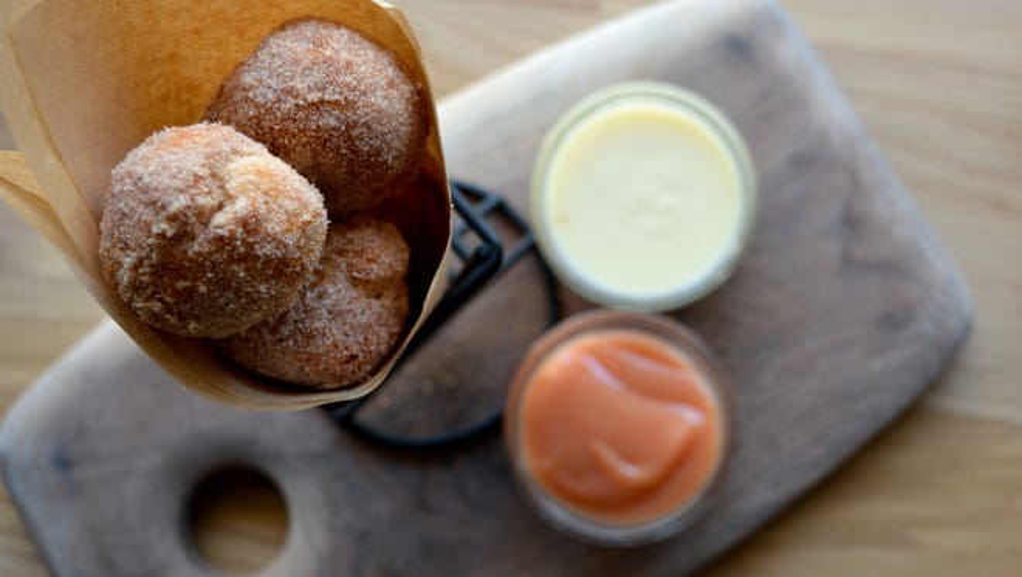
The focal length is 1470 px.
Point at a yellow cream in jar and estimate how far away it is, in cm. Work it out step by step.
Location: (643, 197)
Opposite edges: (627, 307), (658, 84)
Span in pixels = sqrt((658 - 627)**2 + (307 - 84)**2) = 225 px
Real span ~ 6.6 cm
Distance = focal length * real span / span in pixels = 1470 * 6.6 / 225 = 43.1 cm
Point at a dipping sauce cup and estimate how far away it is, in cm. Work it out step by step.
Location: (617, 427)
Opposite edges: (617, 313), (620, 545)
Span in pixels = sqrt((620 - 617)**2 + (545 - 313)**2) = 232 px
Real span ~ 6.7 cm
Distance = focal length * real span / span in pixels = 1470 * 6.7 / 232 = 42.5 cm
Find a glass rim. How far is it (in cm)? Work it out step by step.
Location: (572, 515)
Opposite edges: (600, 543), (637, 314)
Span in pixels = sqrt((637 - 600)**2 + (543 - 314)**2) = 232 px
Real span ~ 6.7 cm
Distance = focal length * real span / span in pixels = 1470 * 6.7 / 232 = 42.5 cm
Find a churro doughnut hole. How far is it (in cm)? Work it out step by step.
Location: (208, 231)
Opposite edges: (99, 223), (324, 242)
Span in pixels = sqrt((324 - 99)**2 + (242 - 223)**2) = 226 px
Real span ~ 4.5 cm
Distance = focal length * real span / span in pixels = 1470 * 4.5 / 226 = 29.3 cm
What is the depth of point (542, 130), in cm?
43.8
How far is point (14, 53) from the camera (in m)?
0.297
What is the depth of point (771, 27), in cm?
44.3
